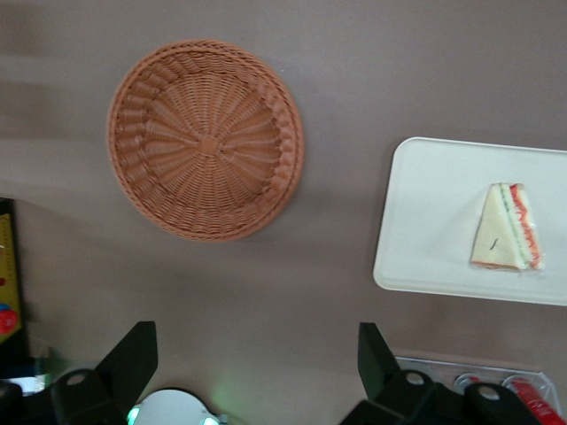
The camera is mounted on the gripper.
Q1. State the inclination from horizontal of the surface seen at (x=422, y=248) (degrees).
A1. 0

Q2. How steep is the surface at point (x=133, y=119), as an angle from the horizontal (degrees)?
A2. 57

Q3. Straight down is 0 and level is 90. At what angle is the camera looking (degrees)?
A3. 16

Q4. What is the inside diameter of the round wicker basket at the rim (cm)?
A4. 27.5

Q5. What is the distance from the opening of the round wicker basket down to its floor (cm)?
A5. 4.5

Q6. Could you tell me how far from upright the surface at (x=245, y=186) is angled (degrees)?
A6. 90

